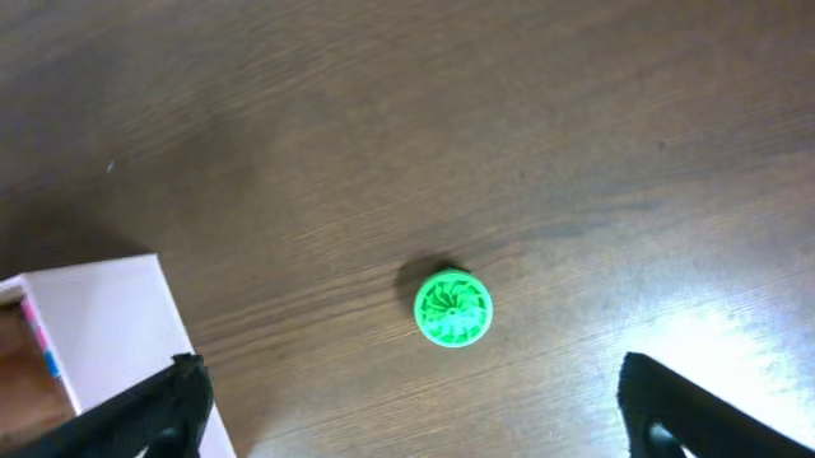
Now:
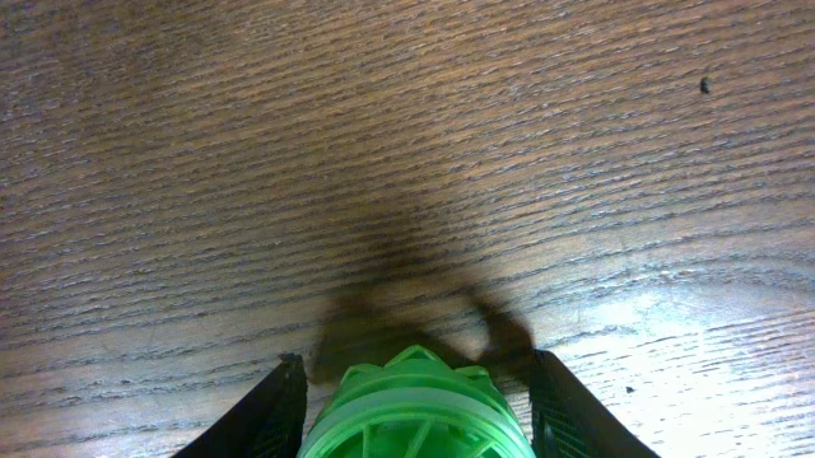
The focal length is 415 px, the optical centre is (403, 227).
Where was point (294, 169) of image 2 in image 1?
[401, 216]
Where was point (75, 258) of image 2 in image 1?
[332, 253]
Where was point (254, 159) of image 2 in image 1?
[388, 214]
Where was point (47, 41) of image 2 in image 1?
[323, 186]
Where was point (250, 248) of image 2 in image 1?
[389, 243]
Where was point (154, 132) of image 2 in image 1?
[356, 210]
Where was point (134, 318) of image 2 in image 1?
[352, 271]
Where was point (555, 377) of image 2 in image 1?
on the gripper
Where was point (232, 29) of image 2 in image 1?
[379, 176]
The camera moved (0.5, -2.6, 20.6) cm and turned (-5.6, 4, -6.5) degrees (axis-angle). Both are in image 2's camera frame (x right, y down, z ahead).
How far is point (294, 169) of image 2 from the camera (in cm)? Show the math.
In image 1: (401, 216)
Lens distortion: small
With the camera's turn undone = (401, 216) rotated by (5.6, -4, 6.5) degrees = (375, 173)
Disparity in x = 375 − 294 = 81 px
Pixels from centre = 375 − 403 = -28 px
Depth = (focal length × move right − pixels from centre × move ahead) / disparity = (415 × 0.5 − (-28) × 20.6) / 81 = (207.5 − (-576.8)) / 81 = 784.3 / 81 = 9.7 cm
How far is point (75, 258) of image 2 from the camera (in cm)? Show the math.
In image 1: (332, 253)
Lens distortion: small
With the camera's turn undone = (332, 253) rotated by (5.6, -4, 6.5) degrees = (302, 203)
Disparity in x = 302 − 75 = 227 px
Pixels from centre = 302 − 403 = -101 px
Depth = (focal length × move right − pixels from centre × move ahead) / disparity = (415 × 0.5 − (-101) × 20.6) / 227 = (207.5 − (-2080.6)) / 227 = 2288.1 / 227 = 10.1 cm
